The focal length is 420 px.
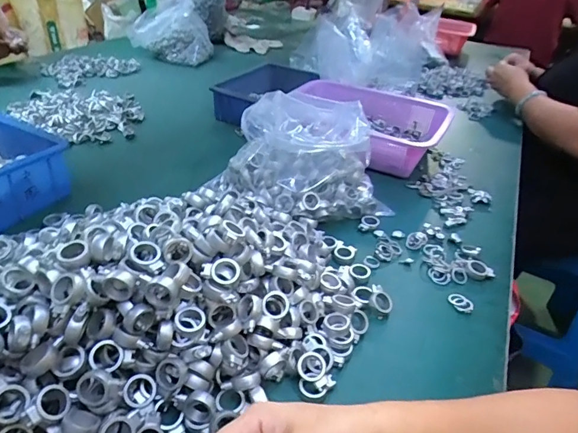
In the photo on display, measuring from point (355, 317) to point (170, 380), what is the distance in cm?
20.0

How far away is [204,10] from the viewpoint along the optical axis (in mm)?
1229

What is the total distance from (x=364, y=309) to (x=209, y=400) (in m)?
0.202

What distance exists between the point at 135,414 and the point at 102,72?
0.957 meters

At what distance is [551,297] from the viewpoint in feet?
4.432

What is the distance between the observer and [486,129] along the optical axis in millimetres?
879

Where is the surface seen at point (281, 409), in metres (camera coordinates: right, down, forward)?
(-0.005, 0.124, 0.268)

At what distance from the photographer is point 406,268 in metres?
0.534

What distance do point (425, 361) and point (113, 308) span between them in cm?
30.8

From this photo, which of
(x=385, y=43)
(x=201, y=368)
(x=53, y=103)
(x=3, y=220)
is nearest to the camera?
(x=201, y=368)

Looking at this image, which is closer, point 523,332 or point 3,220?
point 3,220

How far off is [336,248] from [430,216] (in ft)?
0.563

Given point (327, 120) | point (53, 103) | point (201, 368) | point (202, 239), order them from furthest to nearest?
1. point (53, 103)
2. point (327, 120)
3. point (202, 239)
4. point (201, 368)

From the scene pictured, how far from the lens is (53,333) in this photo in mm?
330

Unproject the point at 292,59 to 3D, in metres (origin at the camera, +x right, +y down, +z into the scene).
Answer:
(0.008, -0.386, 1.026)

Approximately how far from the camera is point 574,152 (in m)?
0.776

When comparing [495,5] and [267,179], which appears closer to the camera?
[267,179]

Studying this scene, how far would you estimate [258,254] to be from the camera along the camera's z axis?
408mm

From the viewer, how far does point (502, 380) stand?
0.405 metres

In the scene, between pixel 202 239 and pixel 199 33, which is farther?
pixel 199 33

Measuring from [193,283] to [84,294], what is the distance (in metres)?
0.088

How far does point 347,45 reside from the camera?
88.6 centimetres

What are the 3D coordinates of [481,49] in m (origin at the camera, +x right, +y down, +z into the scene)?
(0.549, -0.475, 1.192)
